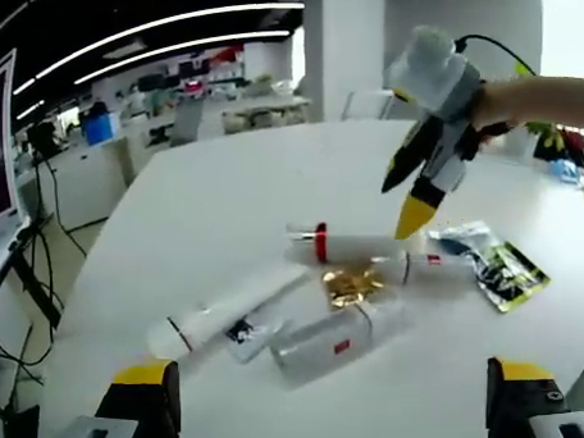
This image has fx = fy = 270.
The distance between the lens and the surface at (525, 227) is 0.342 m.
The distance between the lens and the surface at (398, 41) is 2.573 m.
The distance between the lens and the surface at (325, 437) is 0.145 m.
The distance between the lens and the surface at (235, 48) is 4.572 m.
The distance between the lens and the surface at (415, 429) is 0.136 m.
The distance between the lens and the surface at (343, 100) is 2.578 m.
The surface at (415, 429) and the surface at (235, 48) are 5.850 m apart.
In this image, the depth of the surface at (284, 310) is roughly 0.259 m.
